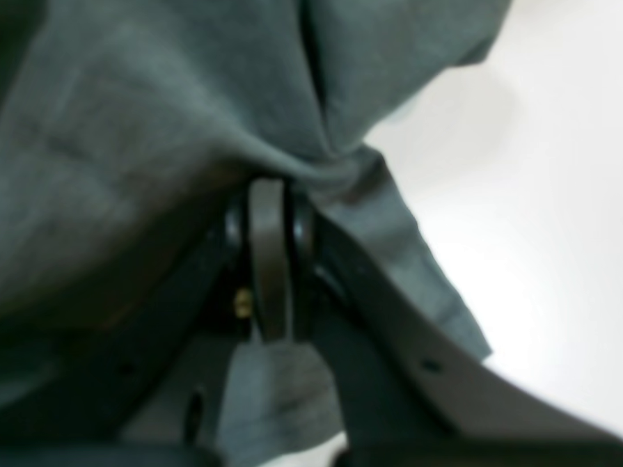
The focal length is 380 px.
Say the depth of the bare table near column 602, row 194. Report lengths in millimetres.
about 144 millimetres
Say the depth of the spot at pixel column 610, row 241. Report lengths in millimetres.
about 147 millimetres
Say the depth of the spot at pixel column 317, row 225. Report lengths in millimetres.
about 93 millimetres
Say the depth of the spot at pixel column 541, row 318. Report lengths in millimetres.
about 148 millimetres
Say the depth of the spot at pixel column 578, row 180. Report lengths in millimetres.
about 142 millimetres
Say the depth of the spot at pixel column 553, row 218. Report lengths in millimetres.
about 143 millimetres
